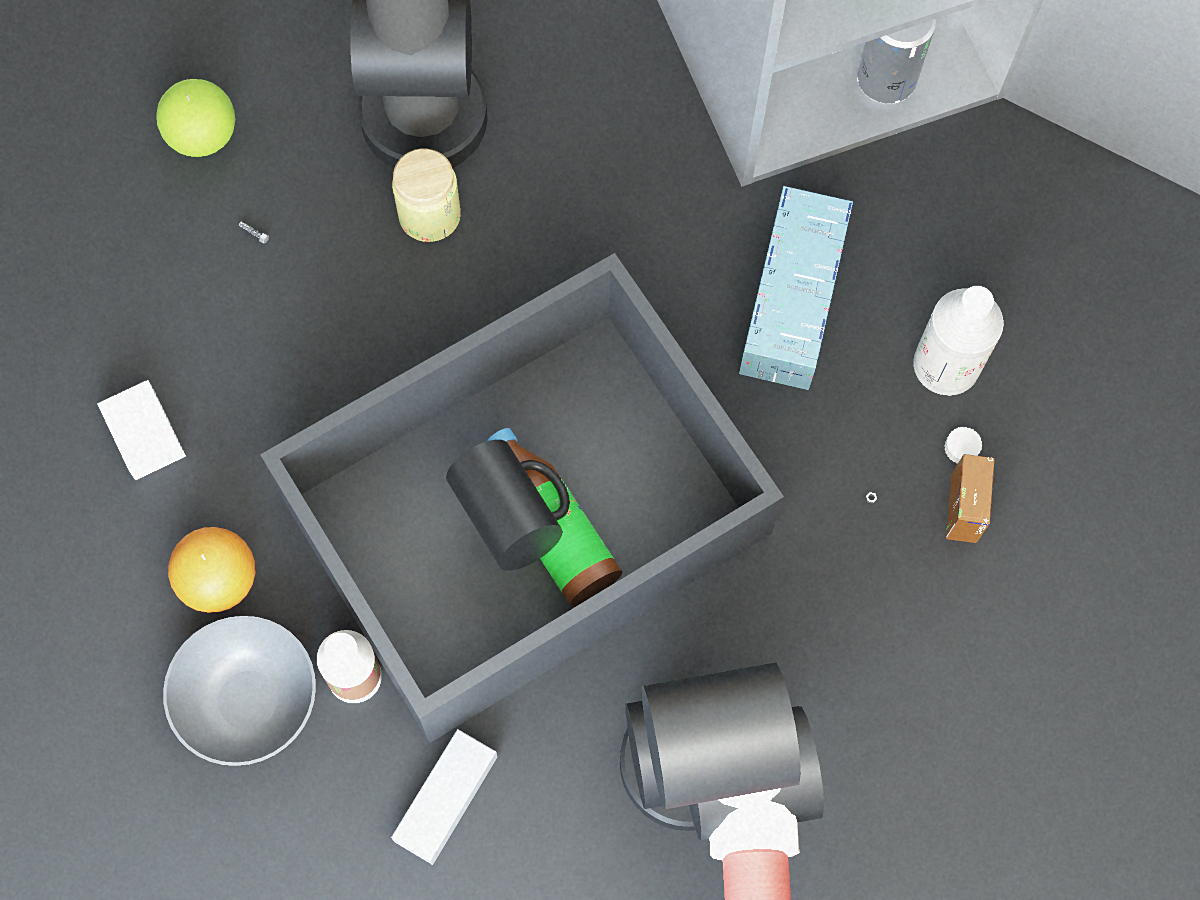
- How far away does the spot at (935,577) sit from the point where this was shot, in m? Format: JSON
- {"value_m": 1.88}
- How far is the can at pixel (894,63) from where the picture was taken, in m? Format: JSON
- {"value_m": 1.97}
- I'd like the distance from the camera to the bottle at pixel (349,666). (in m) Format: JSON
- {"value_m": 1.74}
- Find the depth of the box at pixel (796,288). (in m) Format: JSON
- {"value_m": 1.92}
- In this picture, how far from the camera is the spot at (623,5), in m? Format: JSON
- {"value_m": 2.10}
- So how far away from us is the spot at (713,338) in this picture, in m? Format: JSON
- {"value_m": 1.97}
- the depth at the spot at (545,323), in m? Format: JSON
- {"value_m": 1.88}
